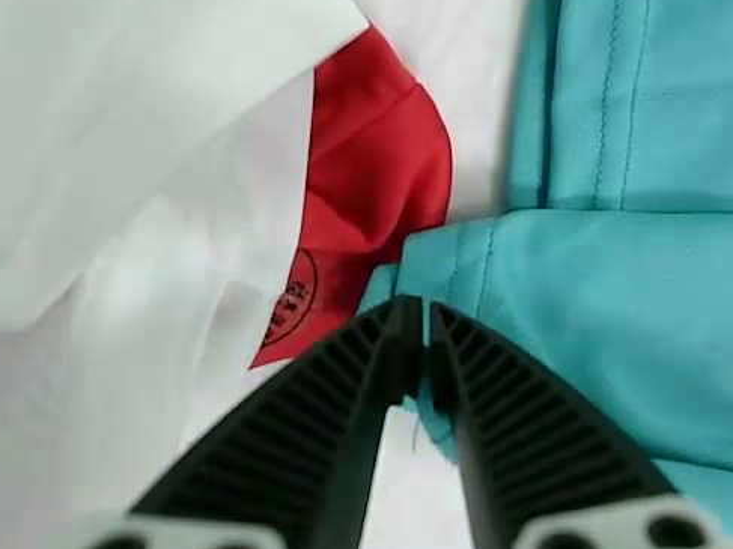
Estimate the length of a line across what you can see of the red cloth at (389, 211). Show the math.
True size ~ 3.4 cm
Edges: (305, 194), (442, 223)
Size in pixels = sqrt((442 - 305)**2 + (223 - 194)**2) = 140 px
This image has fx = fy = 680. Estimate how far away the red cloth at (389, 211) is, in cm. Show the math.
Depth = focal length * true size / size in pixels = 680 * 3.4 / 140 = 16.5 cm
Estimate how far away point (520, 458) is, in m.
0.089
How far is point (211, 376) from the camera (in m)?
0.151
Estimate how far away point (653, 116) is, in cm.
16.7
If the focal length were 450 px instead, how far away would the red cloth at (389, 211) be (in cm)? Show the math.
Depth = focal length * true size / size in pixels = 450 * 3.4 / 140 = 10.9 cm
